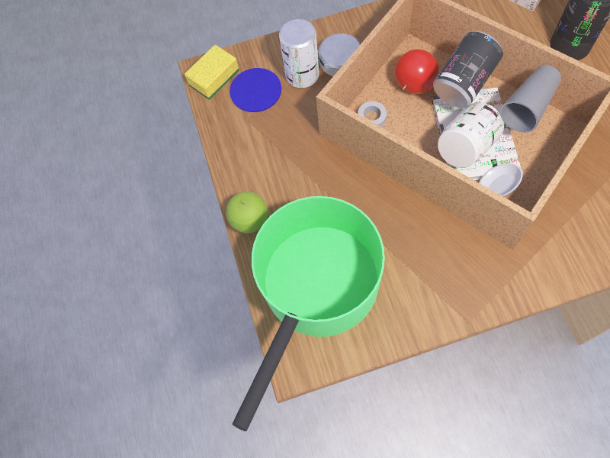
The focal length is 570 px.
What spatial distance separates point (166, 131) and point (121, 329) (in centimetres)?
76.6

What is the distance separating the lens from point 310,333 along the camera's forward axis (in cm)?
90.7

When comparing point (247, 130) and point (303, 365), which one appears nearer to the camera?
point (303, 365)

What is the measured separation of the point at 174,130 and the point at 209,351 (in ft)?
2.827

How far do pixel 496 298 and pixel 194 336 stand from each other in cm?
118.2

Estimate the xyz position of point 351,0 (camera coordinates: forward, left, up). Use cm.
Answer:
(237.7, -19.4, 94.7)

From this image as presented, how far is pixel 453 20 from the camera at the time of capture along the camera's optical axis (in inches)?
41.02

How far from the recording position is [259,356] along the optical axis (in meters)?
1.833

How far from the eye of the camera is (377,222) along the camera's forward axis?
99.7 cm

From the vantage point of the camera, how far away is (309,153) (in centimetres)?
106.0

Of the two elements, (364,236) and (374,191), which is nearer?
(364,236)

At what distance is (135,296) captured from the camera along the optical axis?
1.943 meters

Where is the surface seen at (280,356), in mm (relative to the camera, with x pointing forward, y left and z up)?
(800, 35, -178)

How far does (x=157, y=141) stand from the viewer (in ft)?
7.144

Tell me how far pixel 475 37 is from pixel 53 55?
6.518 ft

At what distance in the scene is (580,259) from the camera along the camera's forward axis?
946mm
